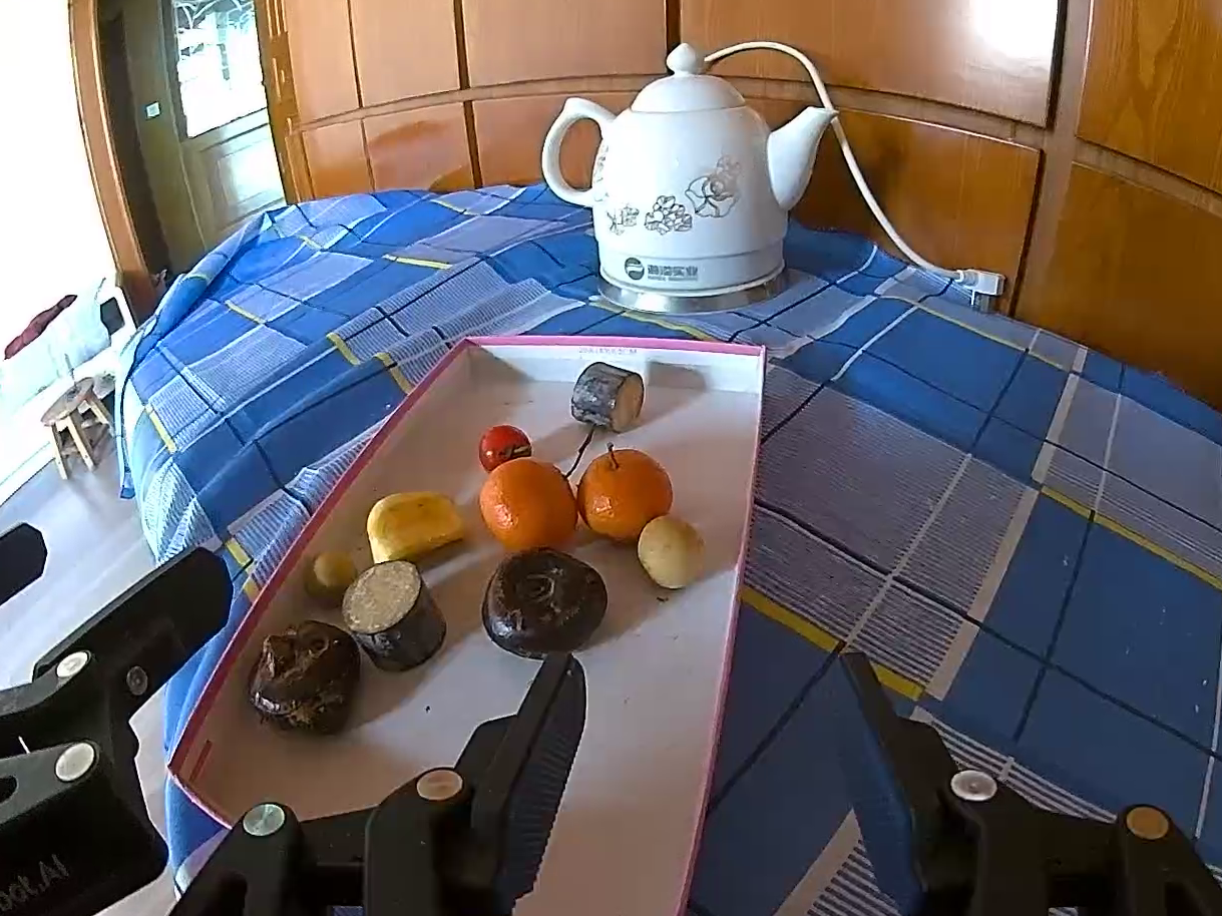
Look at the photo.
<question>Determine the physical width of the dark round fruit seen at 542,599. Round it.</question>
<answer>4 centimetres</answer>
<question>Pick the farther one: the red tomato seen at 503,441 or the dark round fruit seen at 542,599.</question>
<answer>the red tomato</answer>
<question>Of the pink-rimmed white tray seen at 608,894 and the white kettle seen at 693,192, which one is farther from the camera?</question>
<answer>the white kettle</answer>
<question>If I drew a straight line from the white kettle seen at 693,192 to the pink-rimmed white tray seen at 608,894, how long would it be? Round it.</question>
<answer>40 centimetres</answer>
